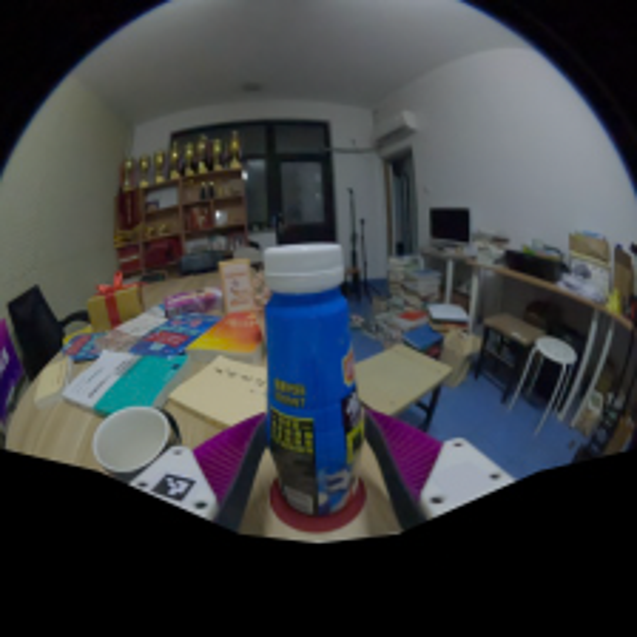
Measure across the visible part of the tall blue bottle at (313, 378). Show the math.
True size ≈ 4.1 cm
Edge pixels: (270, 380), (355, 378)
Apparent size = sqrt((355 - 270)^2 + (380 - 378)^2) = 85 px
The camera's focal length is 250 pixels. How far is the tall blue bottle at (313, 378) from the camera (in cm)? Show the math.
Distance = focal length * true size / apparent size = 250 * 4.1 / 85 = 12.1 cm
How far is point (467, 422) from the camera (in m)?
1.168
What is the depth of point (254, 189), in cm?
293.0
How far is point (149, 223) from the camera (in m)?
2.505
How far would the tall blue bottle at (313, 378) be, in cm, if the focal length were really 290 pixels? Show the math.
Distance = focal length * true size / apparent size = 290 * 4.1 / 85 = 14.0 cm
